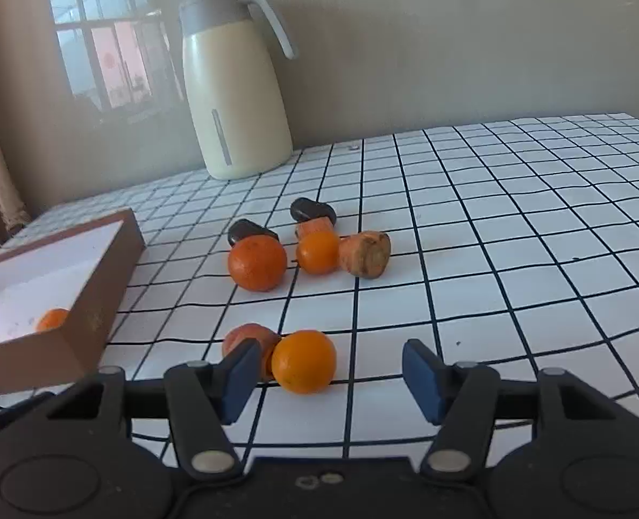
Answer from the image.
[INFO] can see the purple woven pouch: False
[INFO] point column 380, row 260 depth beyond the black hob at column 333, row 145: No black hob visible
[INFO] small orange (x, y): column 304, row 361
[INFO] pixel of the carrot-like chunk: column 366, row 252
